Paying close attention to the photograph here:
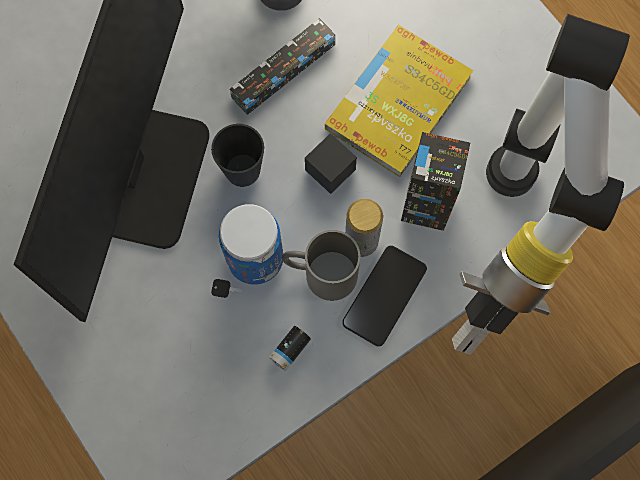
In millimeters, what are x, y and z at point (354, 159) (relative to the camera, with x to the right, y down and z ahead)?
(53, -124, 1522)

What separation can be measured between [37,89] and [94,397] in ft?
1.70

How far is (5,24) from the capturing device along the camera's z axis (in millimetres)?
1652

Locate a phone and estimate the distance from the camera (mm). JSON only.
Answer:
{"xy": [384, 295], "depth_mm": 1513}

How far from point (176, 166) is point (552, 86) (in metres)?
0.68

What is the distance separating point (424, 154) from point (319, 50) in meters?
0.34

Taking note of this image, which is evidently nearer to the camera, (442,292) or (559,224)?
(559,224)

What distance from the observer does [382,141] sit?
61.68 inches

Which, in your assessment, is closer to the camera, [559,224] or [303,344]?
[559,224]

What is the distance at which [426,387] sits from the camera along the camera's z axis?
2358mm

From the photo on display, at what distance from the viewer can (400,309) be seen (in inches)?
59.31

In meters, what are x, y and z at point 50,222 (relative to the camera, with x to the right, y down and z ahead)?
(-0.323, -0.021, 1.185)

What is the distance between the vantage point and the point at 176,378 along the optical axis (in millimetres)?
1487

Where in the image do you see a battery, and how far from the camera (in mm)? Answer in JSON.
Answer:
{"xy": [290, 348], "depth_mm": 1466}

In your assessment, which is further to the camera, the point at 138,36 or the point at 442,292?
the point at 442,292

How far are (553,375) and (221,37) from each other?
3.991 feet

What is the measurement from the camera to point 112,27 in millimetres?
1245

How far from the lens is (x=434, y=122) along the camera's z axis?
157.5cm

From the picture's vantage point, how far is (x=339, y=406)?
2346 millimetres
